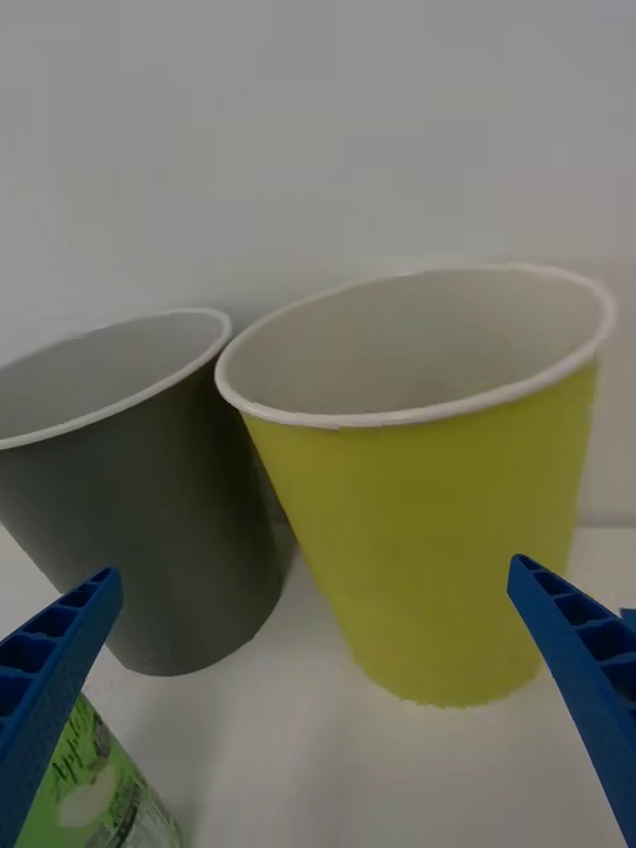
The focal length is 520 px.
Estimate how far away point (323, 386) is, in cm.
37.8
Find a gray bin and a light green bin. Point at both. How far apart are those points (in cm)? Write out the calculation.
Gray bin: pixel (146, 529), depth ≈ 31.9 cm
Light green bin: pixel (437, 529), depth ≈ 23.8 cm
Difference across the image ≈ 16.1 cm
Depth difference = 31.9 - 23.8 = 8.1 cm
Straight-line distance = sqrt(difference across the image^2 + depth difference^2) = sqrt(16.1^2 + 8.1^2) = 18.0 cm
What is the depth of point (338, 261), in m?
0.377
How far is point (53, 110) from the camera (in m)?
0.380
